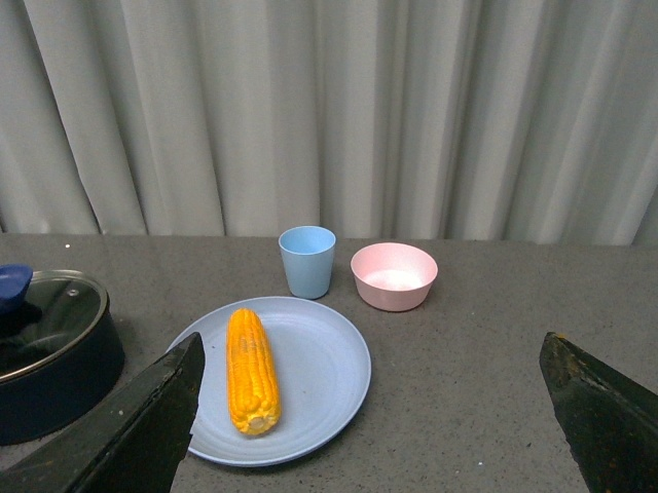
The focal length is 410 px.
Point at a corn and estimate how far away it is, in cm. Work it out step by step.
Position in the image: (254, 405)
Edges: (227, 373), (273, 368)
Span in the image = √((273 - 227)² + (373 - 368)²) = 46 px
Real span ≈ 4.5 cm
Depth = focal length × real span / span in the image = 410 × 4.5 / 46 = 40.1 cm
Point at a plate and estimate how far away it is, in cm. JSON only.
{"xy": [321, 353], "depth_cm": 47.7}
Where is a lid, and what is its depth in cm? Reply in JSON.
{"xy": [65, 303], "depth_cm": 46.4}
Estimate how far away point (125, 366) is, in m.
0.47
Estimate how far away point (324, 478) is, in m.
0.35
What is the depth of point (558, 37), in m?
0.59
